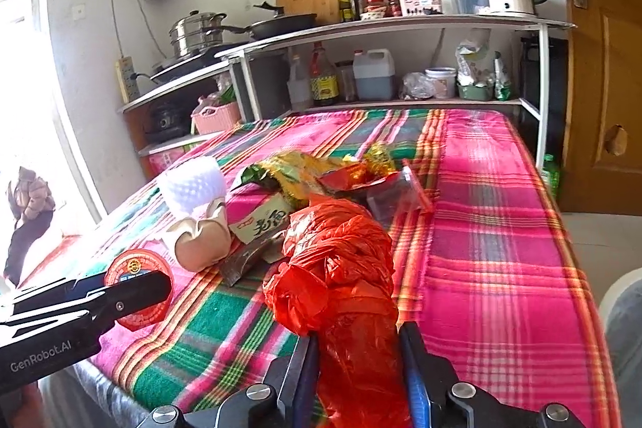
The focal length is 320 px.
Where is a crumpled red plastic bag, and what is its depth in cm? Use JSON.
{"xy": [344, 278], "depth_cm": 11.3}
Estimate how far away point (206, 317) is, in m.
0.192
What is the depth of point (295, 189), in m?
0.228
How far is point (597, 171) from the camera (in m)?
0.918
